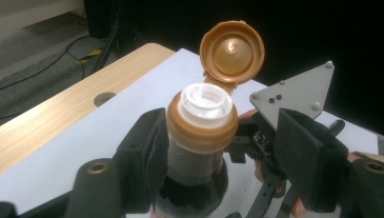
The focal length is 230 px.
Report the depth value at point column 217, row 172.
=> 15.9 cm from the camera.
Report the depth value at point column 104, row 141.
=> 37.6 cm from the camera.
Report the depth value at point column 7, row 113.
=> 124.6 cm from the camera.
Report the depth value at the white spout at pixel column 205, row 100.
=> 12.3 cm from the camera.
